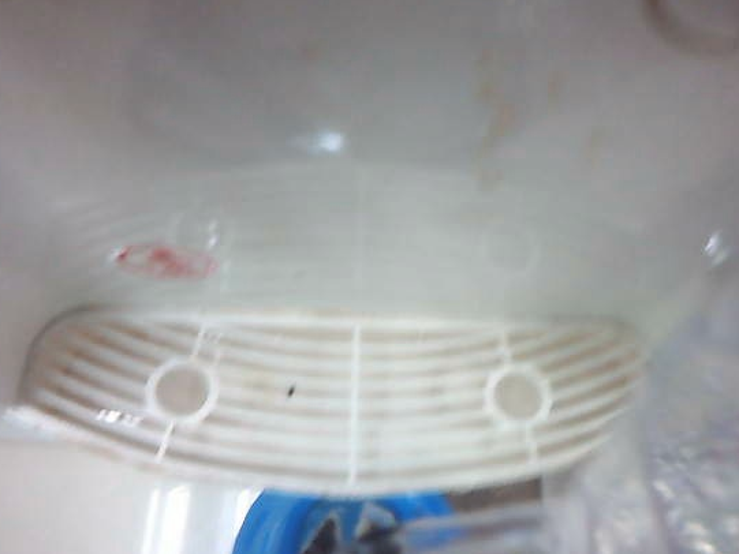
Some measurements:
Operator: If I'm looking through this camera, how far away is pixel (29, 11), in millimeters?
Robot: 87 millimeters
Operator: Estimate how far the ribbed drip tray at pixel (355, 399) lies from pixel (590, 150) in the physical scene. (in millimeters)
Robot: 135 millimeters
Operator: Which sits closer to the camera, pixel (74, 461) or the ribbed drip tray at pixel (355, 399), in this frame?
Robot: the ribbed drip tray at pixel (355, 399)
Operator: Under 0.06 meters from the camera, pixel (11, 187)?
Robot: no
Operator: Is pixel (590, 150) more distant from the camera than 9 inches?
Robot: no
